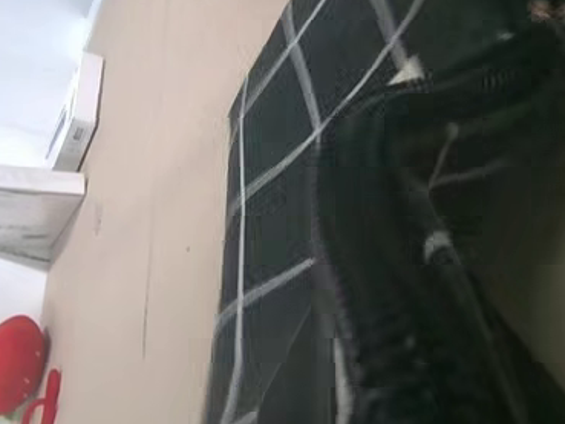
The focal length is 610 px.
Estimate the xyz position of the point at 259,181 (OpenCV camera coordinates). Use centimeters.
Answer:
(-0.6, -0.9, 17.3)

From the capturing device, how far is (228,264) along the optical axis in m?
0.177

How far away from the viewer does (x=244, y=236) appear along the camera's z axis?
172mm

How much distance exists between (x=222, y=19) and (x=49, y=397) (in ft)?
1.081

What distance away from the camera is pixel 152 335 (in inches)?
11.82

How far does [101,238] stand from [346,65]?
0.363 meters

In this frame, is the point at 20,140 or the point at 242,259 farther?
the point at 20,140

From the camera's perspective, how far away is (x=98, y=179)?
532 mm

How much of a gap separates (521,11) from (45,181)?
0.535m

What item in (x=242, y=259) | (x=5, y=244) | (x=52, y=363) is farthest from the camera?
(x=5, y=244)

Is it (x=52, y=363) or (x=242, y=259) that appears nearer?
(x=242, y=259)

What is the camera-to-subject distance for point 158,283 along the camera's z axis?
1.010 feet

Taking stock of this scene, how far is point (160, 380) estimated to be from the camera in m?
0.277

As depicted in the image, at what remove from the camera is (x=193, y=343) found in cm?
24.8

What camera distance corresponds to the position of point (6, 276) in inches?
26.49

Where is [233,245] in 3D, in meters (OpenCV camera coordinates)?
(-0.014, 0.010, 0.178)

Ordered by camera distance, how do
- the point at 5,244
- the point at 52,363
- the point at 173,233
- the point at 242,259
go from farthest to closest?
the point at 5,244 > the point at 52,363 > the point at 173,233 > the point at 242,259

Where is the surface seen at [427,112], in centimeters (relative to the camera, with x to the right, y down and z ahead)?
(2.0, -1.4, 8.3)

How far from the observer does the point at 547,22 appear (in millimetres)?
91

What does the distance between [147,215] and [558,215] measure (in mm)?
291

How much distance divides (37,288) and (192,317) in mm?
487
